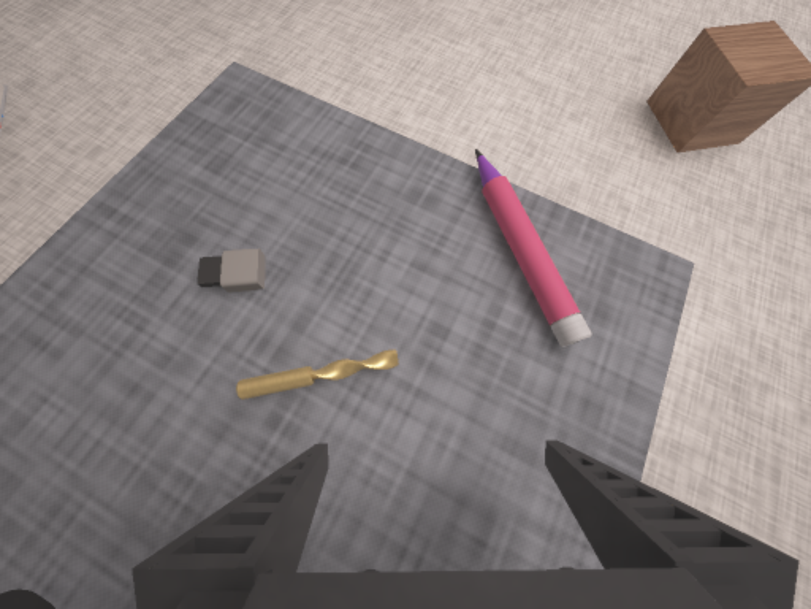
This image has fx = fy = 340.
planar TCP move to the block: Right by 7 inches, then up by 7 inches
planar TCP move to the drill bit: Left by 2 inches, then up by 1 inch
planar TCP move to the plug @ 233,270: Left by 4 inches, then up by 3 inches
planar TCP move to the marker: Right by 2 inches, then up by 3 inches
planar TCP move to point 5,511: Left by 7 inches, then down by 1 inch
planar TCP move to point 37,390: Left by 7 inches, then up by 0 inches
depth reading for the drill bit: 6 inches
